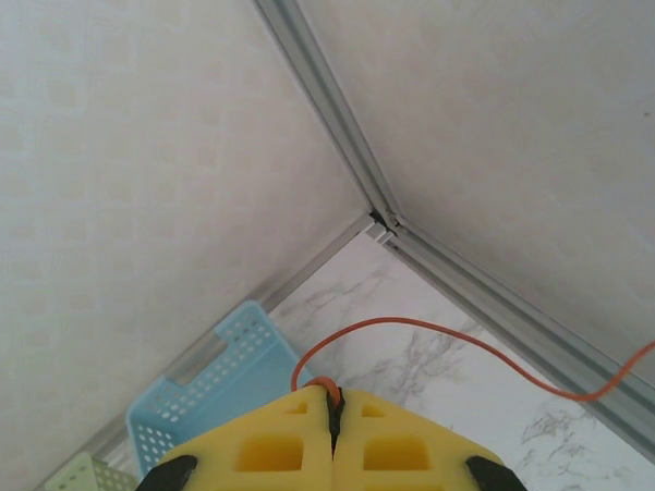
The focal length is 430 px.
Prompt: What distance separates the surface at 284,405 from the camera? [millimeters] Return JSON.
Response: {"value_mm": 81}

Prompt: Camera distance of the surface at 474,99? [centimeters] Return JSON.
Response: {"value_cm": 32.1}

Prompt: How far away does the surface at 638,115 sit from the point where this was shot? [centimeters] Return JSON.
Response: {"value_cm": 22.0}

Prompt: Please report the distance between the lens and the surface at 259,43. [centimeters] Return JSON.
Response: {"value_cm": 47.4}

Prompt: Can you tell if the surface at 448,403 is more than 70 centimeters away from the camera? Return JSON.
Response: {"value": false}

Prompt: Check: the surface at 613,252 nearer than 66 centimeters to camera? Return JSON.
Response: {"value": true}

